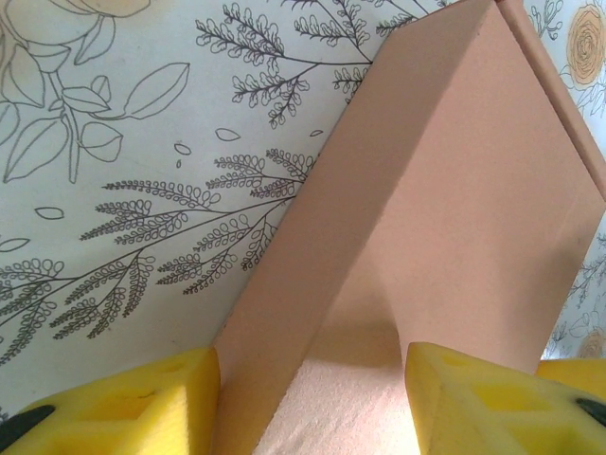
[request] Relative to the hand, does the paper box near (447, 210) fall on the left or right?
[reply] right
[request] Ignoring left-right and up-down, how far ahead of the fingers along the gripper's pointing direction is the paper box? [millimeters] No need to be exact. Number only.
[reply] 17
